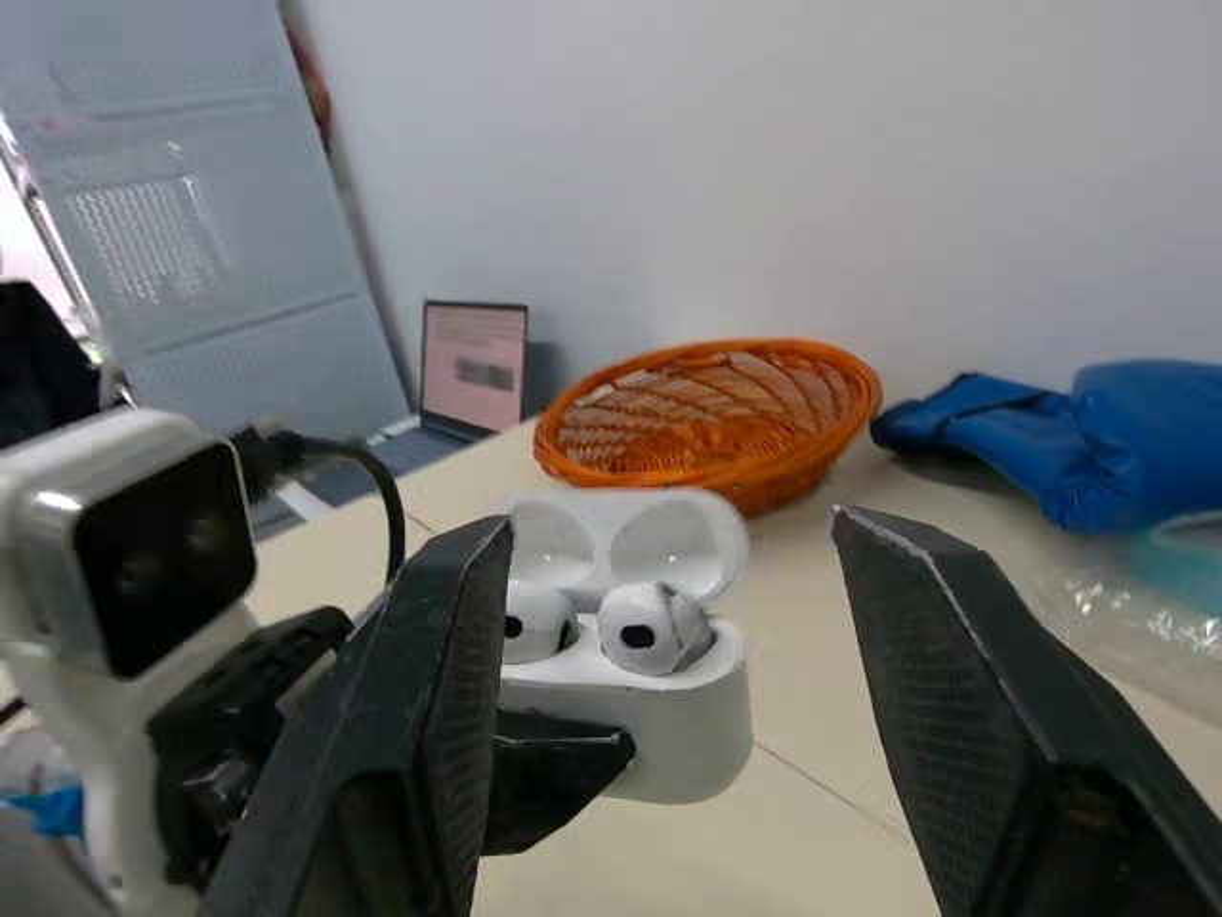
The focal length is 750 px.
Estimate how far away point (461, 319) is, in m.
1.16
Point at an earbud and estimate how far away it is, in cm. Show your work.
Pixel: (655, 629)
Endpoints: (599, 634), (708, 622)
Span in the image = √((708 − 599)² + (634 − 622)²) = 110 px
Real span ≈ 1.9 cm
Distance from the camera = focal length × real span / span in the image = 750 × 1.9 / 110 = 13.0 cm
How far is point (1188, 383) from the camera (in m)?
0.42
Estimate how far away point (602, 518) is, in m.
0.14
